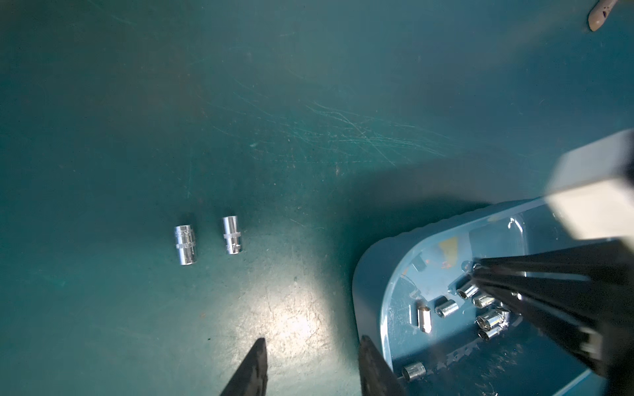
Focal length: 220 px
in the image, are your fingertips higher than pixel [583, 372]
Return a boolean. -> True.
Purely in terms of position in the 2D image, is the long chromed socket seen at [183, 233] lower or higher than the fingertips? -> In the 2D image, the long chromed socket seen at [183, 233] appears higher than the fingertips.
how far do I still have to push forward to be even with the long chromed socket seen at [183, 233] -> The long chromed socket seen at [183, 233]: 0.063 meters.
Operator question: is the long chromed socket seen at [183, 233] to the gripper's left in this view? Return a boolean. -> True
